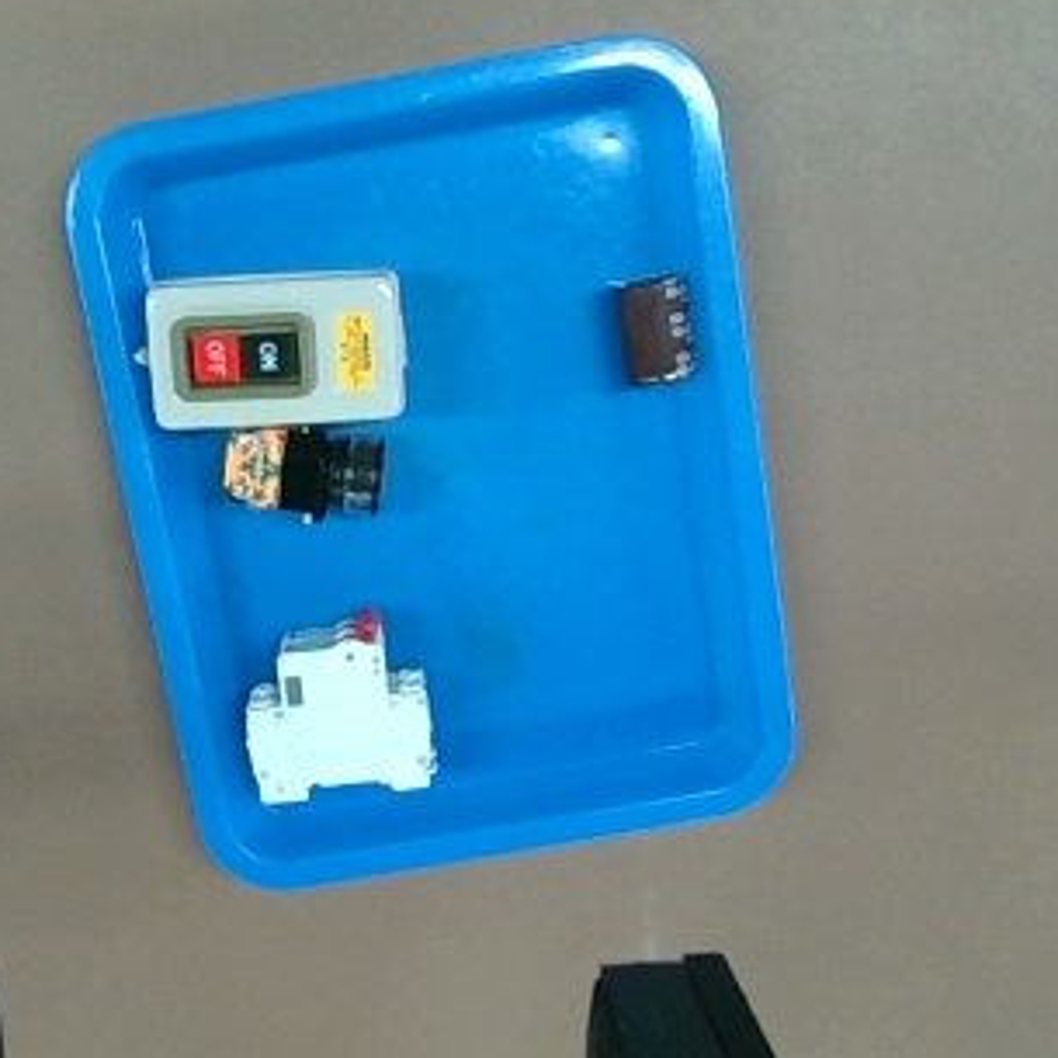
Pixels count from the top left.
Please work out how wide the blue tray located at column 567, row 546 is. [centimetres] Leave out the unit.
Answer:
26
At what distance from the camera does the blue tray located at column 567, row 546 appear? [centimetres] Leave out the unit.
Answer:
60
